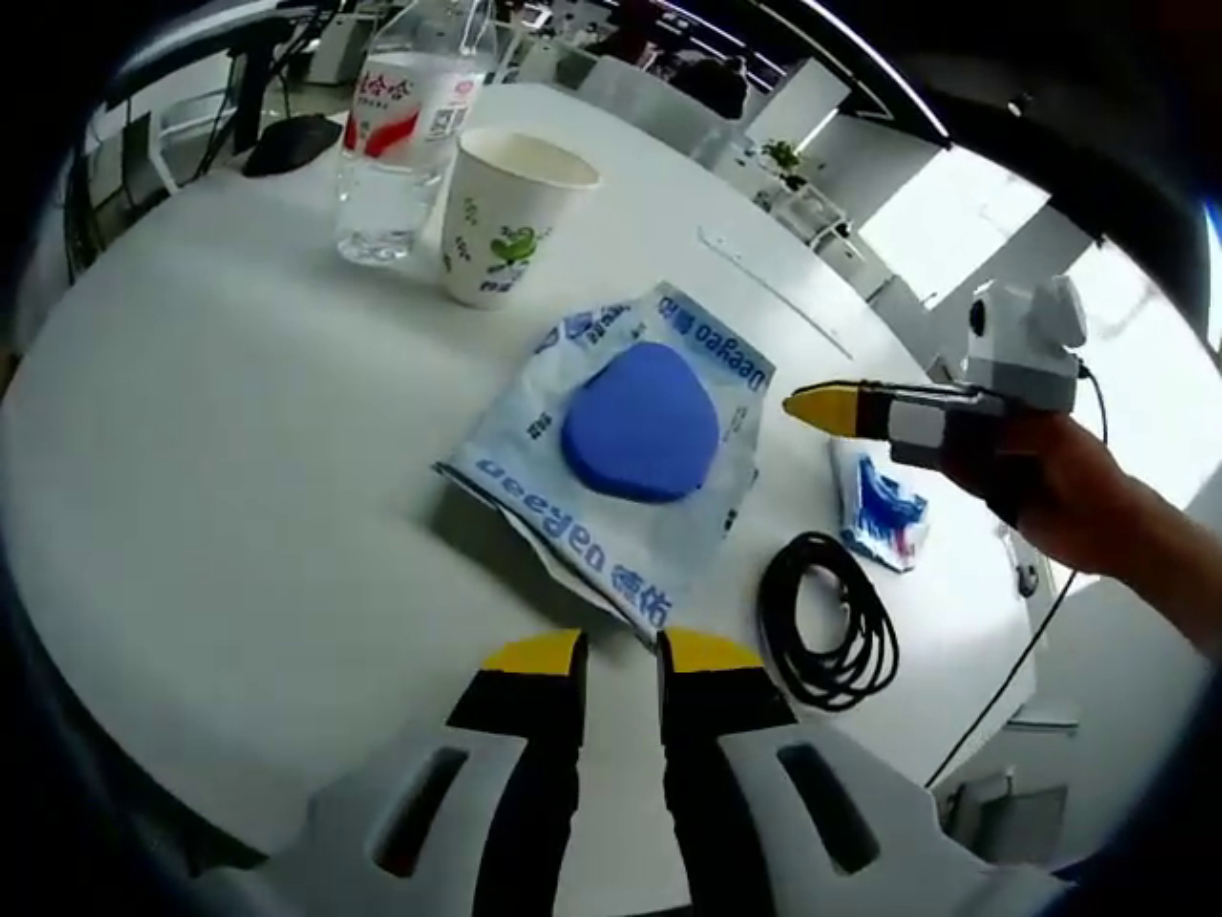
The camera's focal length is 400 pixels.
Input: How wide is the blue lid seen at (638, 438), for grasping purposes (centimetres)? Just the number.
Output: 7.2
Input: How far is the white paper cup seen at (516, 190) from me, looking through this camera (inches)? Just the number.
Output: 5.2
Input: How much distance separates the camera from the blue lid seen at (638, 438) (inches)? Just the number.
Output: 7.4
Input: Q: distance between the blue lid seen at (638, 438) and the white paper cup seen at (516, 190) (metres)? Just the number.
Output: 0.123
